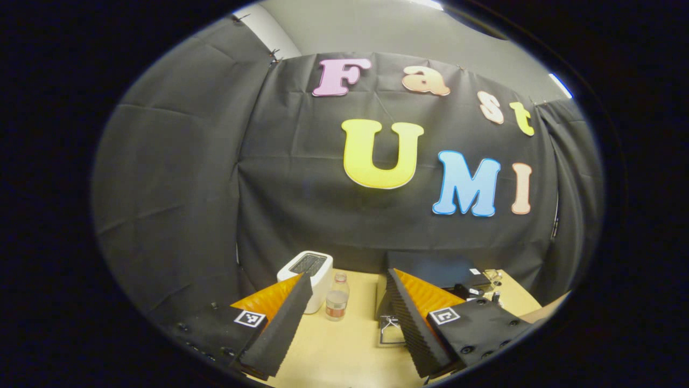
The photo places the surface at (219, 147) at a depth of 51.3 centimetres.
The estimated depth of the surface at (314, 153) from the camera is 70.3 centimetres.
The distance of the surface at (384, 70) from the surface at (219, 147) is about 87.7 centimetres.
